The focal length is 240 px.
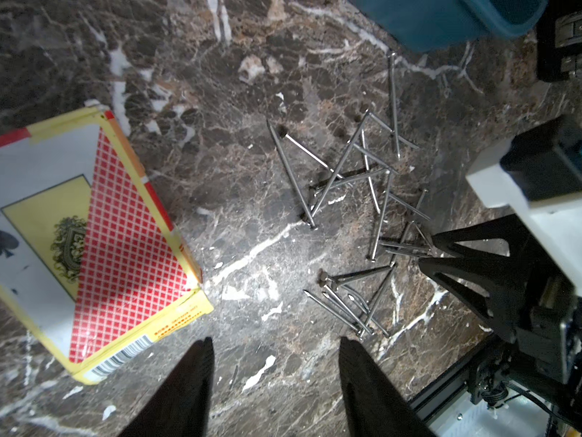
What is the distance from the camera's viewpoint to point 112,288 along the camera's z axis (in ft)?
0.356

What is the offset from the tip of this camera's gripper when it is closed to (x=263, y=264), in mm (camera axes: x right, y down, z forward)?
(-14, -19, 71)

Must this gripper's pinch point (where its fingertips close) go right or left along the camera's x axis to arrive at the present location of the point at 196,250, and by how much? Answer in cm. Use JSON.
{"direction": "left", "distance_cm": 5.1}

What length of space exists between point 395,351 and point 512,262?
0.144 meters

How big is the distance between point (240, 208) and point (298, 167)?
4.8 centimetres

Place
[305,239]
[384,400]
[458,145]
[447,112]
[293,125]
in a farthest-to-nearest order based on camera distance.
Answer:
1. [458,145]
2. [447,112]
3. [305,239]
4. [293,125]
5. [384,400]

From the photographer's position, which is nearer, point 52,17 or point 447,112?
point 52,17

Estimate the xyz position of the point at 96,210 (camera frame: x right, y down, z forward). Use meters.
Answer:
(-0.083, -0.003, 0.100)

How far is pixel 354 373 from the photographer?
8.4 centimetres

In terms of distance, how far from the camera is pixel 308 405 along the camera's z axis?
21.7 centimetres

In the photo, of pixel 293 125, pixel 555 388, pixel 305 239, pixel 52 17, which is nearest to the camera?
pixel 52 17

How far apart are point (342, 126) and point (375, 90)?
4.0cm

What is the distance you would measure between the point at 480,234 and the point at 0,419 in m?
0.330

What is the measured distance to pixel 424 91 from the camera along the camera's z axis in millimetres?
217

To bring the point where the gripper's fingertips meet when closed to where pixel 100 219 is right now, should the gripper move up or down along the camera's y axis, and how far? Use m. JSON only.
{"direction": "up", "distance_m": 0.048}

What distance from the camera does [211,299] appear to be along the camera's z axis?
6.04 inches

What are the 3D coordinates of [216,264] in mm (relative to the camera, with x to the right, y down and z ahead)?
(-47, 27, 150)

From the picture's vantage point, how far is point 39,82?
0.096 meters

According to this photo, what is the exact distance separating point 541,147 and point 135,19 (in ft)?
0.687

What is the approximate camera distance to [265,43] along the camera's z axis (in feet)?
0.460

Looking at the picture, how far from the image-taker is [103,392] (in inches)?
5.18

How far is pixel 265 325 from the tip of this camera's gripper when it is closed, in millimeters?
86

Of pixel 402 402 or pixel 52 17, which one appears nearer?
pixel 402 402

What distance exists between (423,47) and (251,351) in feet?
0.790

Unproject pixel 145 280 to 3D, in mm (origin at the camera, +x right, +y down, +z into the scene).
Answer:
(-70, 28, 115)

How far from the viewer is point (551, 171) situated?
13.3 centimetres

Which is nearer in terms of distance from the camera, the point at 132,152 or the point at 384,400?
the point at 384,400
